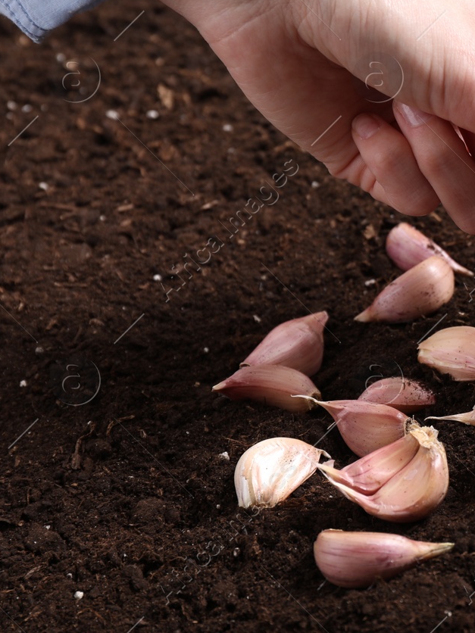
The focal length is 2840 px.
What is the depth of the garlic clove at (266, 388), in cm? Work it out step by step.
Opposite edges: (226, 378), (319, 398)
True span: about 2.7 cm
Span in pixels = sqrt((319 - 226)^2 + (398 - 378)^2) = 95 px
Distance from the camera = focal length * true span / span in pixels = 2840 * 2.7 / 95 = 80.7 cm
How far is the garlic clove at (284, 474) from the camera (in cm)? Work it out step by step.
Opposite edges: (238, 505), (306, 443)
True span: about 2.5 cm
Span in pixels = sqrt((306 - 238)^2 + (505 - 443)^2) = 92 px
Distance from the camera = focal length * true span / span in pixels = 2840 * 2.5 / 92 = 77.2 cm
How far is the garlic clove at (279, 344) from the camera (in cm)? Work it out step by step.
Opposite edges: (241, 362), (321, 362)
True span: about 2.3 cm
Span in pixels = 321 - 241 = 80 px
Distance from the camera = focal length * true span / span in pixels = 2840 * 2.3 / 80 = 81.6 cm
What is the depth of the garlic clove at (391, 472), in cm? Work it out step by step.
Opposite edges: (327, 479), (436, 431)
True span: about 3.2 cm
Span in pixels = sqrt((436 - 327)^2 + (479 - 431)^2) = 119 px
Distance from the camera = focal length * true span / span in pixels = 2840 * 3.2 / 119 = 76.4 cm
